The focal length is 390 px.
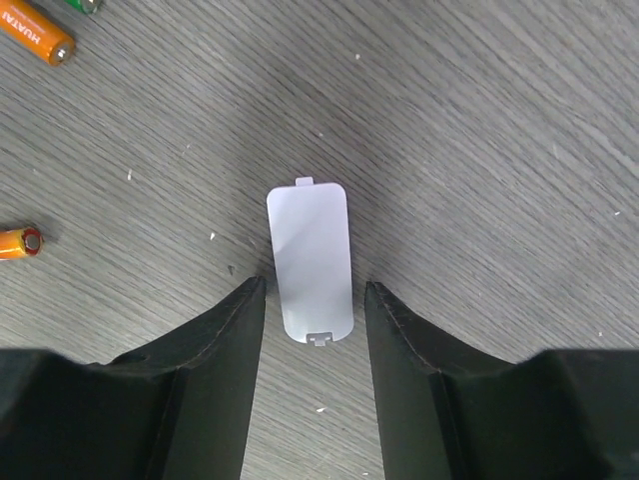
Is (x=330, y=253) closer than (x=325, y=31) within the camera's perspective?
No

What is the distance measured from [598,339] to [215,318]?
0.154 meters

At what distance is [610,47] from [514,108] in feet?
0.100

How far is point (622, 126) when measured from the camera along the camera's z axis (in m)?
0.124

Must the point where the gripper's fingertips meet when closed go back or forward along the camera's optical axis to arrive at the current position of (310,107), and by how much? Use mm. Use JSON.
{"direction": "back", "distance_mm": 26}

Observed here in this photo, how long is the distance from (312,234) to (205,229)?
39 mm

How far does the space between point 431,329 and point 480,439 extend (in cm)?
4.6

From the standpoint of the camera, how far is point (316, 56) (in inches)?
4.61

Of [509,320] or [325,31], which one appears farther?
[509,320]

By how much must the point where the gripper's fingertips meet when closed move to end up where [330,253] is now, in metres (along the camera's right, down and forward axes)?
(0.006, -0.013, -0.009)

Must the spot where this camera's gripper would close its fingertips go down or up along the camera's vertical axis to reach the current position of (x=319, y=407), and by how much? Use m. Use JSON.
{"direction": "down", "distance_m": 0.058}

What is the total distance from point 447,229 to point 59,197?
13.8 cm

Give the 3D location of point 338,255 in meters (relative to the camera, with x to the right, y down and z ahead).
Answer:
(0.006, 0.006, 0.141)

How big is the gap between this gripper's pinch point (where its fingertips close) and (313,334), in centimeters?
2.0

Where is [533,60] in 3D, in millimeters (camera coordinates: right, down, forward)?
(64, -54, 117)

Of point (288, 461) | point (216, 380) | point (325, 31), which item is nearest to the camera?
point (216, 380)

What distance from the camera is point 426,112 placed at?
0.405ft

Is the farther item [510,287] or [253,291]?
[510,287]

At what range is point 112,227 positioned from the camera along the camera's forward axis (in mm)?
141

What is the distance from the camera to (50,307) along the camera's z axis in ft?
0.510

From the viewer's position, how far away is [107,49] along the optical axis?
0.383 ft

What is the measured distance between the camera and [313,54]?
0.117 m

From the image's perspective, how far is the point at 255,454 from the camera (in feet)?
0.621

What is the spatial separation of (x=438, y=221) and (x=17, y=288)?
0.164m

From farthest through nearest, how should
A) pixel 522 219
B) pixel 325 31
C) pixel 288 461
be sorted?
pixel 288 461 > pixel 522 219 > pixel 325 31

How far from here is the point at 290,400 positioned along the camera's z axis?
174 millimetres

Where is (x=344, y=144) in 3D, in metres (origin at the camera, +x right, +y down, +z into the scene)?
(0.008, -0.031, 0.128)
